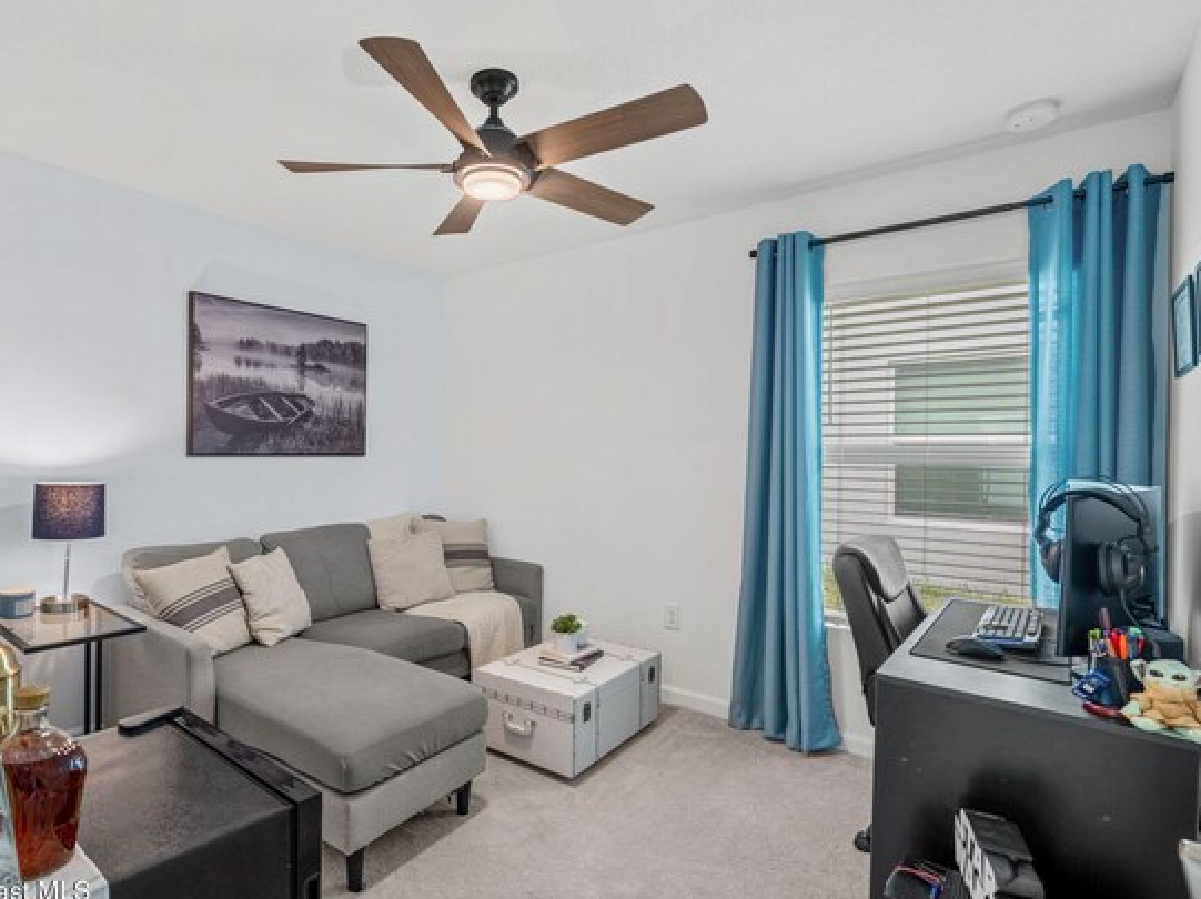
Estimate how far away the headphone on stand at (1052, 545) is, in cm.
156.2
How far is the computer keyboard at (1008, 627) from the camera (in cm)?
187.4
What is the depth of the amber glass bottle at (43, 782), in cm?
69.8
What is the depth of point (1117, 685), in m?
1.36
